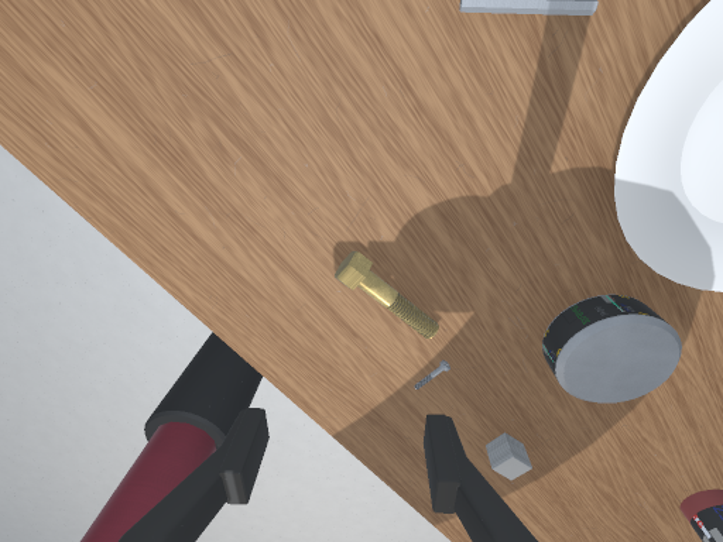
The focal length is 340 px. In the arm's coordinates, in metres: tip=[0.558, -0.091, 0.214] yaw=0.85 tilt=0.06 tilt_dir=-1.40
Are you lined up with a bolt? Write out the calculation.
Bolt: pixel (383, 294)
Where the gripper would land: (365, 279)
Error right in the picture ≈ 0.014 m
Error up in the picture ≈ -0.012 m
Picture right, in the arm's axes = (cos(yaw), sin(yaw)) = (cos(0.85), sin(0.85)) = (0.660, 0.751)
Picture up, in the arm's axes = (-sin(yaw), cos(yaw)) = (-0.751, 0.660)
Move = error right * picture right + error up * picture up = 0.014 * (0.660, 0.751) + (-0.012) * (-0.751, 0.660) = (0.018, 0.003) m
New position = tip + move = (0.558, -0.091) + (0.018, 0.003) = (0.576, -0.088) m
Distance to move = sqrt(0.018^2 + 0.003^2) = 0.018 m
Lined up (within 0.02 m)? 0.018 < 0.02, so yes
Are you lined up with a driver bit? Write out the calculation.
Driver bit: pixel (531, 6)
Where the gripper would land: (365, 279)
Error right in the picture ≈ 0.088 m
Error up in the picture ≈ 0.162 m
Picture right, in the arm's axes = (cos(yaw), sin(yaw)) = (cos(0.85), sin(0.85)) = (0.660, 0.751)
Picture up, in the arm's axes = (-sin(yaw), cos(yaw)) = (-0.751, 0.660)
Move = error right * picture right + error up * picture up = 0.088 * (0.660, 0.751) + 0.162 * (-0.751, 0.660) = (-0.064, 0.173) m
New position = tip + move = (0.558, -0.091) + (-0.064, 0.173) = (0.494, 0.082) m
Distance to move = sqrt((-0.064)^2 + 0.173^2) = 0.184 m
Lined up (within 0.02 m)? 0.184 >= 0.02, so no
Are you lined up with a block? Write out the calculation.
Block: pixel (509, 456)
Where the gripper would land: (365, 279)
Error right in the picture ≈ 0.137 m
Error up in the picture ≈ -0.183 m
Picture right, in the arm's axes = (cos(yaw), sin(yaw)) = (cos(0.85), sin(0.85)) = (0.660, 0.751)
Picture up, in the arm's axes = (-sin(yaw), cos(yaw)) = (-0.751, 0.660)
Move = error right * picture right + error up * picture up = 0.137 * (0.660, 0.751) + (-0.183) * (-0.751, 0.660) = (0.228, -0.018) m
New position = tip + move = (0.558, -0.091) + (0.228, -0.018) = (0.786, -0.109) m
Distance to move = sqrt(0.228^2 + (-0.018)^2) = 0.229 m
Lined up (within 0.02 m)? 0.229 >= 0.02, so no
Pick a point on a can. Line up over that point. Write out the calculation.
Can: pixel (610, 349)
Where the gripper would land: (365, 279)
Error right in the picture ≈ 0.178 m
Error up in the picture ≈ -0.042 m
Picture right, in the arm's axes = (cos(yaw), sin(yaw)) = (cos(0.85), sin(0.85)) = (0.660, 0.751)
Picture up, in the arm's axes = (-sin(yaw), cos(yaw)) = (-0.751, 0.660)
Move = error right * picture right + error up * picture up = 0.178 * (0.660, 0.751) + (-0.042) * (-0.751, 0.660) = (0.149, 0.106) m
New position = tip + move = (0.558, -0.091) + (0.149, 0.106) = (0.707, 0.015) m
Distance to move = sqrt(0.149^2 + 0.106^2) = 0.183 m
Already lined up (within 0.02 m)? 0.183 >= 0.02, so no
